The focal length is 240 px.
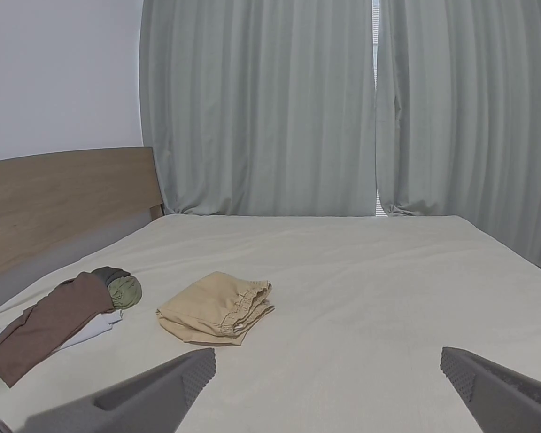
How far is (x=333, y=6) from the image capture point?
1.115 metres

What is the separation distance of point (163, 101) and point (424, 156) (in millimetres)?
1668

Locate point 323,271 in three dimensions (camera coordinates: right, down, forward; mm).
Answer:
(165, 177, 750)

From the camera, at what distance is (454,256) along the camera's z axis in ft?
2.410

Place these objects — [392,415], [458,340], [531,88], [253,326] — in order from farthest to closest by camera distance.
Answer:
[531,88] → [253,326] → [458,340] → [392,415]

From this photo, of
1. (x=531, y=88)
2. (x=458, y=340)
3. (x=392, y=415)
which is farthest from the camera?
(x=531, y=88)

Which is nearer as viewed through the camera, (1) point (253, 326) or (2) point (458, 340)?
(2) point (458, 340)

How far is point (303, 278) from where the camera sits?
727 mm

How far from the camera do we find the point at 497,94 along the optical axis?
93.5 centimetres

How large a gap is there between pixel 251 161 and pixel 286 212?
1.262 ft

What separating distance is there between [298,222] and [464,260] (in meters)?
0.863

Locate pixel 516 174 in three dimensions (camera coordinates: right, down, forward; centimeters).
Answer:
(147.2, -28.8, 99.8)

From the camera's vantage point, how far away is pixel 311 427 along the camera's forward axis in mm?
281

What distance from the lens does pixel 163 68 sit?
57.38 inches

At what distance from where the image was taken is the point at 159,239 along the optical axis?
1.207m

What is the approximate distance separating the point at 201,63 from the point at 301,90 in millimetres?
661

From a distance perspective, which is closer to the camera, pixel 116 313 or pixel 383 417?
pixel 383 417

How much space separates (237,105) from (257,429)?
1.508m

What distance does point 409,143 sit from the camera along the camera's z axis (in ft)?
3.881

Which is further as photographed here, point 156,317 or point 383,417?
point 156,317

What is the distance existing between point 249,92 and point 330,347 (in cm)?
141.6

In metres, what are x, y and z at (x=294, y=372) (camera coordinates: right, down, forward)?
(0.032, 0.279, 0.389)

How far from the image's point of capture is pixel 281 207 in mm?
1534
